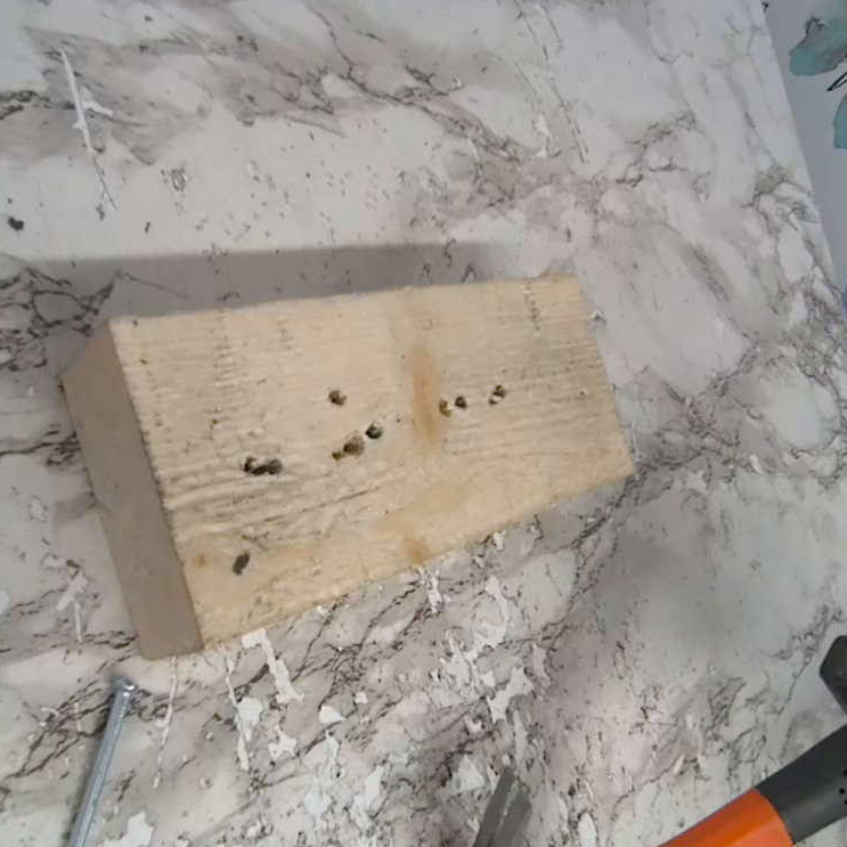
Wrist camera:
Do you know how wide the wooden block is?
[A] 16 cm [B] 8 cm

B

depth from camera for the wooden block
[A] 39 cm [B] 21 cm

B

